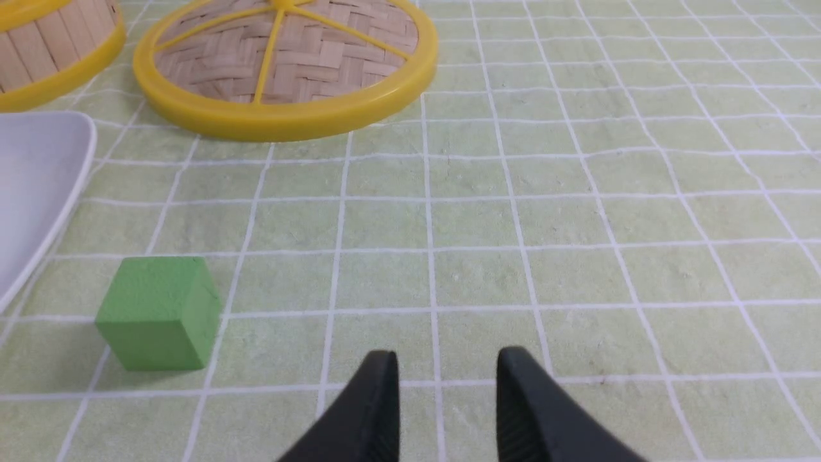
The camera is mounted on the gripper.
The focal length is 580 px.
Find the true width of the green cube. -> It's about 4.8cm across.
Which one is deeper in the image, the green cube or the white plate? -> The white plate is the farther one.
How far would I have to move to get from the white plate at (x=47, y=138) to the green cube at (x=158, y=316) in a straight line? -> Roughly 19.1cm.
